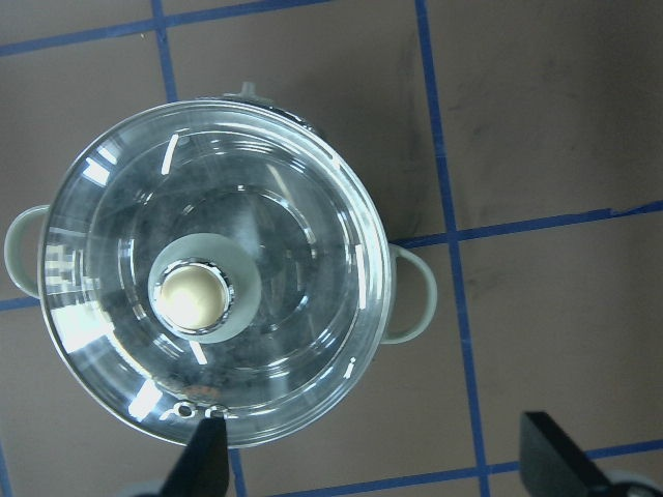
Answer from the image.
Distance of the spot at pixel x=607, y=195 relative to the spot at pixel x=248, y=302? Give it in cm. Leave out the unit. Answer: 36.1
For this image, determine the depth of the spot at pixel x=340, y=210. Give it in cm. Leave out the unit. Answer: 34.0
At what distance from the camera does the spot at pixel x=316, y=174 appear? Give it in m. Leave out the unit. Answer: 0.335
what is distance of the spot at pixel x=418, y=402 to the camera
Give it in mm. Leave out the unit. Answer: 473
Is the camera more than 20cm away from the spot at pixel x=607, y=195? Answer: Yep.
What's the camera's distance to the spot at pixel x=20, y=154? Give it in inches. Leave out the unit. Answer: 17.9
